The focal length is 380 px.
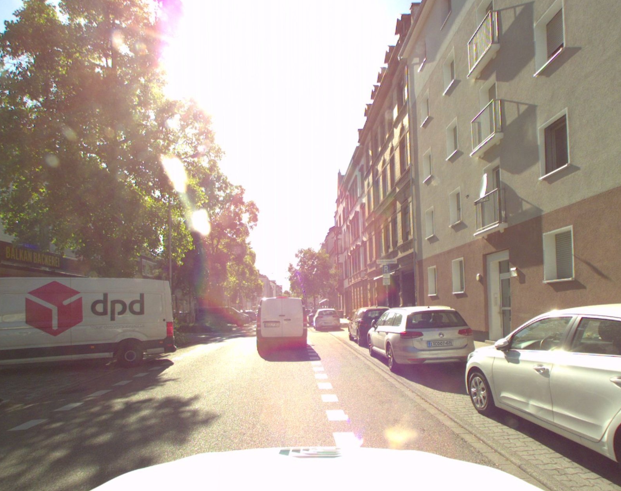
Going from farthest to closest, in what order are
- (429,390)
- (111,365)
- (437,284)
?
(437,284) > (111,365) > (429,390)

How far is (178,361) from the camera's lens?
10.9 meters

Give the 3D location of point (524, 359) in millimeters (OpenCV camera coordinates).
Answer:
(2411, 1273, 4174)

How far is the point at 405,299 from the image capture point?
77.3ft

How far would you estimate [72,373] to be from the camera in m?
9.33

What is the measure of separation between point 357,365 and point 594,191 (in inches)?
262

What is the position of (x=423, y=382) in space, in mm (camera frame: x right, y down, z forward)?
(2214, 2646, 7145)

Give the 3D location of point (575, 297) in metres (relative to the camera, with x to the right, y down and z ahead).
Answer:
(6.40, 1.26, 9.20)

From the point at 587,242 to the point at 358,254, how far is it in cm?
3091

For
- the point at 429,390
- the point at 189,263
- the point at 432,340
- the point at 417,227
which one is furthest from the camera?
the point at 189,263

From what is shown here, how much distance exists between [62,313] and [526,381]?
10737 millimetres

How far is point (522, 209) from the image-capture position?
11517mm

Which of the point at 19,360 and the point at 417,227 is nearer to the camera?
the point at 19,360

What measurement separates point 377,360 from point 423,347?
2503 mm

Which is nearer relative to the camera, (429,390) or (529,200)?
(429,390)

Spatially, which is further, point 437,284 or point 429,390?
point 437,284

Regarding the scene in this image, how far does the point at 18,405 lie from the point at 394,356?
7294 mm

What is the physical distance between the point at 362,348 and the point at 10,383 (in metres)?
10.0

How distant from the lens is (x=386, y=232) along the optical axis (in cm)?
2873

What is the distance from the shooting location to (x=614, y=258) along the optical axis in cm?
818

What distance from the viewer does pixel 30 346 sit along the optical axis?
9.43 meters

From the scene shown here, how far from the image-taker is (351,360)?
1023 centimetres

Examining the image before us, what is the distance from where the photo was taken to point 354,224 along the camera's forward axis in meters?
42.0
